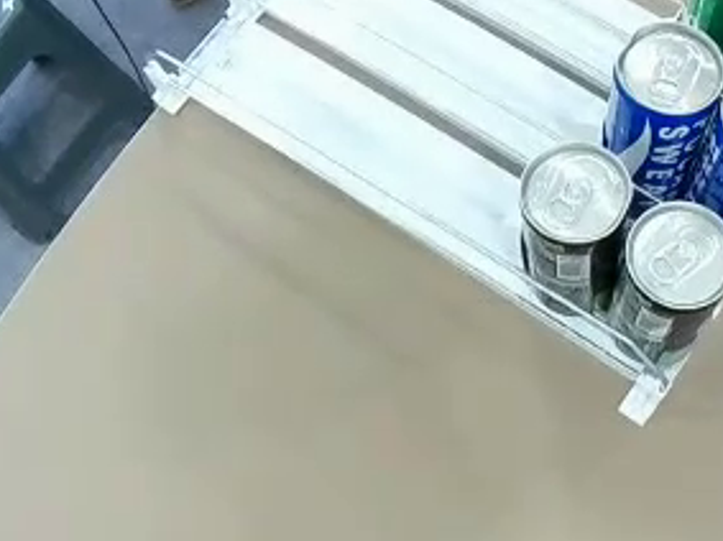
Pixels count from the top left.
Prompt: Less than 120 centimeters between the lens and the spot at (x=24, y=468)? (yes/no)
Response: Yes.

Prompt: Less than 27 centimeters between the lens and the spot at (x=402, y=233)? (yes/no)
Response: No.

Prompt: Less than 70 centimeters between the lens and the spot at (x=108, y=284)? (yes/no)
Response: Yes.

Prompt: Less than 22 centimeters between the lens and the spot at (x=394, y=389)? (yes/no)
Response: No.

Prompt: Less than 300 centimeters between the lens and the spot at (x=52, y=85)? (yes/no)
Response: Yes.

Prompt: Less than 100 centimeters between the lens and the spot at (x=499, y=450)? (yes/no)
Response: Yes.

